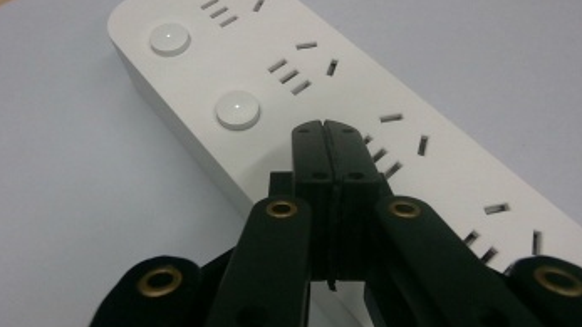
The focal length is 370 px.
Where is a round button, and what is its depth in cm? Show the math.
Position in the image: (239, 104)
Endpoints: (217, 110), (259, 110)
Apparent size = 259 - 217 = 42 px
Real size: about 1.4 cm
Depth = focal length * real size / apparent size = 370 * 1.4 / 42 = 12.3 cm
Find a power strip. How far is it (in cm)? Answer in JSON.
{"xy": [244, 69], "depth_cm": 13.1}
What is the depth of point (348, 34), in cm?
17.9
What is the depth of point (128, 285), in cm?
6.0
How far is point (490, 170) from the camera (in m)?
0.114
